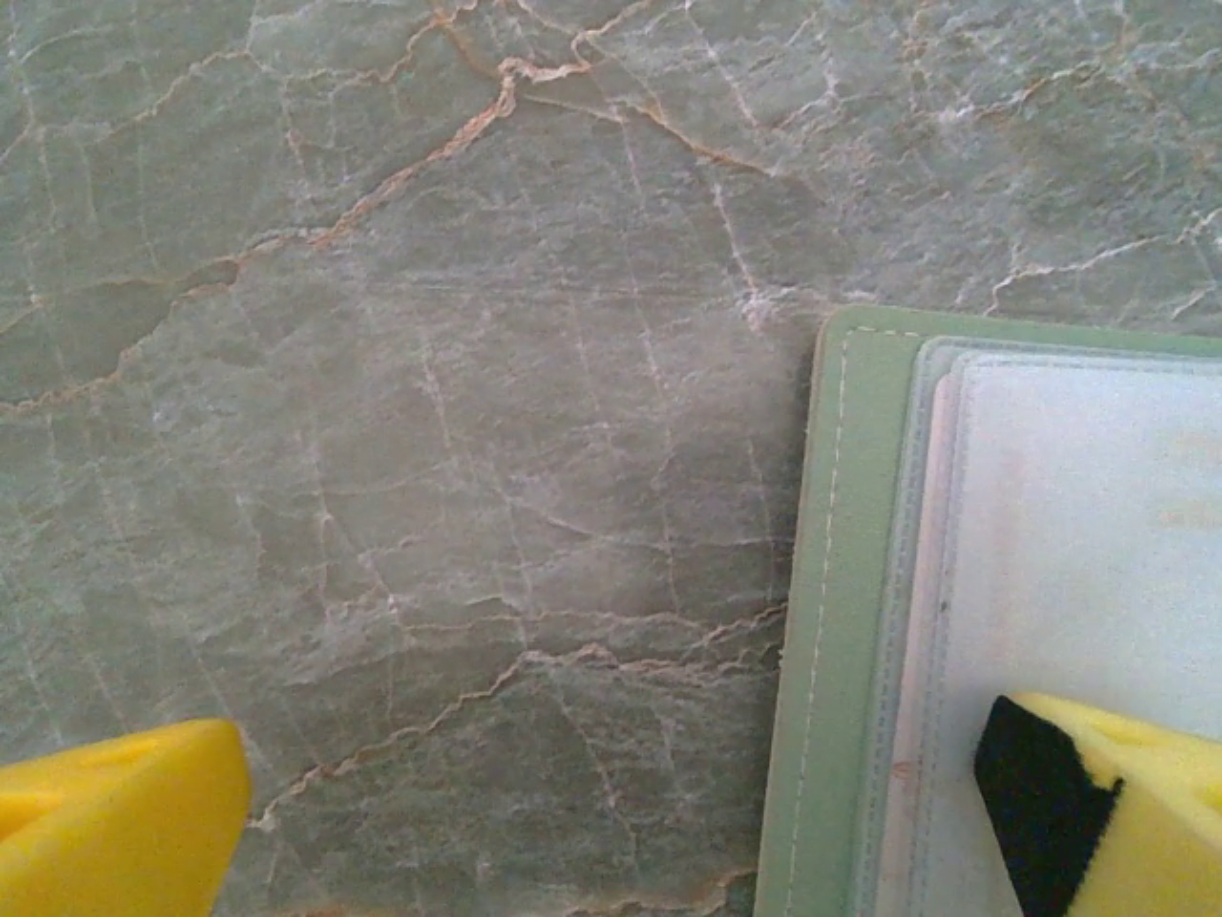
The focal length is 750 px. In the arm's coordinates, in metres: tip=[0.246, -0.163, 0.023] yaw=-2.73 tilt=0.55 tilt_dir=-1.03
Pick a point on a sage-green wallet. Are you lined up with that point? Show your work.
Sage-green wallet: at (837, 702)
Going straight down, the gripper lands at: (621, 708)
Error right in the picture ≈ 0.031 m
Error up in the picture ≈ 0.001 m
Picture right, in the arm's axes = (cos(yaw), sin(yaw)) = (cos(-2.73), sin(-2.73)) = (-0.916, -0.400)
Picture up, in the arm's axes = (-sin(yaw), cos(yaw)) = (0.400, -0.916)
Move = error right × picture right + error up × picture up = 0.031 × (-0.916, -0.400) + 0.001 × (0.400, -0.916) = (-0.028, -0.013) m
Goal = tip + move = (0.246, -0.163) + (-0.028, -0.013) = (0.218, -0.176) m
Distance to move = √((-0.028)² + (-0.013)²) = 0.031 m
Lined up (within 0.02 m)? 0.031 ≥ 0.02, so no
